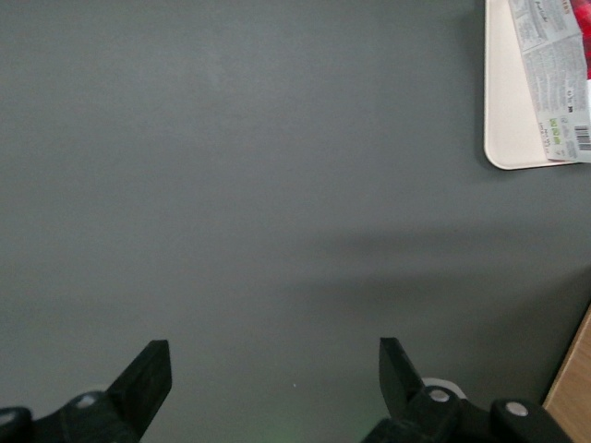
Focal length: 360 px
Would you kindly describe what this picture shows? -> The picture shows a mostly bare grey surface with part of a pale tray holding a printed package at the upper right, a wooden edge at the lower right, and black gripper fingers along the bottom.
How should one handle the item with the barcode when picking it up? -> Grip it gently, without crushing it.
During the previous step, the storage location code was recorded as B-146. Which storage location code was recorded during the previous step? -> B-146
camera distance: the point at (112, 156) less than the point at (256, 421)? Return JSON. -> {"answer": true}
